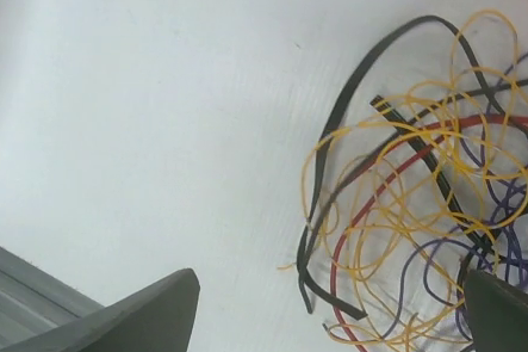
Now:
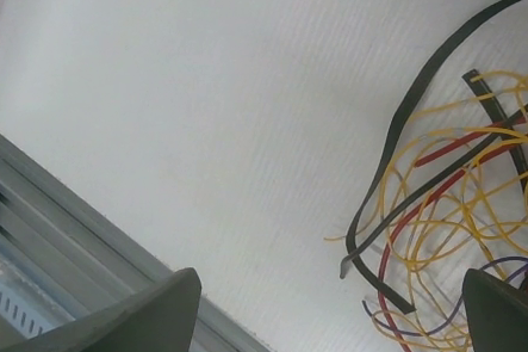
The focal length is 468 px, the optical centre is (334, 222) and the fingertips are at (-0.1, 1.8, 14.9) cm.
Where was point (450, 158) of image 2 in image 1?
[370, 172]
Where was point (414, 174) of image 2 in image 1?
[343, 193]
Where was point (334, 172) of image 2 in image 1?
[276, 205]
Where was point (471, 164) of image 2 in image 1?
[390, 175]
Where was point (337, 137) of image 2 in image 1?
[274, 174]
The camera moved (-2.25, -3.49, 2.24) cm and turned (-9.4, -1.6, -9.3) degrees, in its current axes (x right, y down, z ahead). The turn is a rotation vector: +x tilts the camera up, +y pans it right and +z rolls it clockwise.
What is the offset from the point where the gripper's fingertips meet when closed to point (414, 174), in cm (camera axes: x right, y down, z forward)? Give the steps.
Match in image 1: (343, 193)
Lens distortion: small
Without the rotation = (343, 193) rotated by (9.4, 1.6, 9.3) degrees = (367, 118)
Shift in y = 118 - 174 = -56 px
Pixels from centre = 118 - 222 = -104 px
Depth = (focal length * move down - pixels from centre * move ahead) / shift = (468 * (-3.49) - (-104) * 2.24) / (-56) = (-1633.32 - (-232.96)) / (-56) = -1400.36 / (-56) = 25.0 cm
Right of the camera = (x - centre x) * depth / focal length = (414 - 334) * 25.0 / 468 = 4.3 cm
Down from the camera = (y - centre y) * depth / focal length = (174 - 222) * 25.0 / 468 = -2.6 cm
From the fingertips = (right, down, depth) - fingertips = (4.3, -2.6, 25.0) - (-0.1, 1.8, 14.9) = (4.4, -4.4, 10.1) cm
Is that point where the fingertips would close? no
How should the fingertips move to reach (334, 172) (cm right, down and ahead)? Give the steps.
Match in image 1: (276, 205)
Lens distortion: small
Without the rotation = (276, 205) rotated by (9.4, 1.6, 9.3) degrees = (298, 119)
Shift in y = 119 - 172 = -53 px
Pixels from centre = 119 - 222 = -103 px
Depth = (focal length * move down - pixels from centre * move ahead) / shift = (468 * (-3.49) - (-103) * 2.24) / (-53) = (-1633.32 - (-230.72)) / (-53) = -1402.6 / (-53) = 26.5 cm
Right of the camera = (x - centre x) * depth / focal length = (334 - 334) * 26.5 / 468 = 0.0 cm
Down from the camera = (y - centre y) * depth / focal length = (172 - 222) * 26.5 / 468 = -2.8 cm
From the fingertips = (right, down, depth) - fingertips = (0.0, -2.8, 26.5) - (-0.1, 1.8, 14.9) = (0.1, -4.6, 11.6) cm
Is that point where the fingertips would close? no
